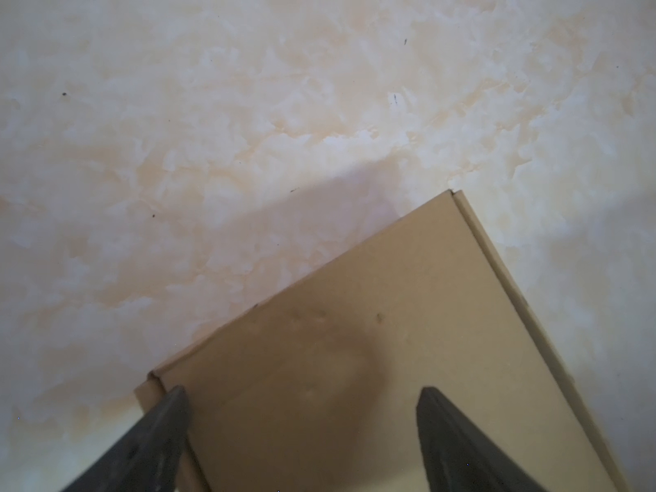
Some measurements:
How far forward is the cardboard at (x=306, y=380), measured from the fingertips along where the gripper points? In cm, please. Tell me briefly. 1.1 cm forward.
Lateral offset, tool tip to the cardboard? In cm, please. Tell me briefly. 0.2 cm right.
